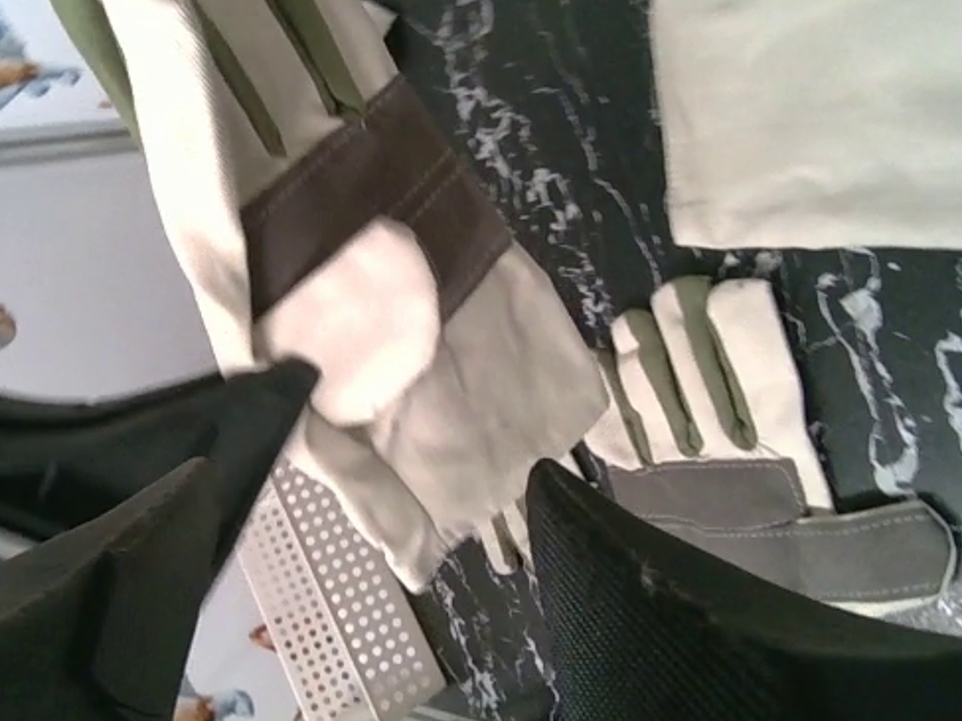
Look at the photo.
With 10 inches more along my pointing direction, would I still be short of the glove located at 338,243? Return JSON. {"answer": false}
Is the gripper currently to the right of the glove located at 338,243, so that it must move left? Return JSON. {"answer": true}
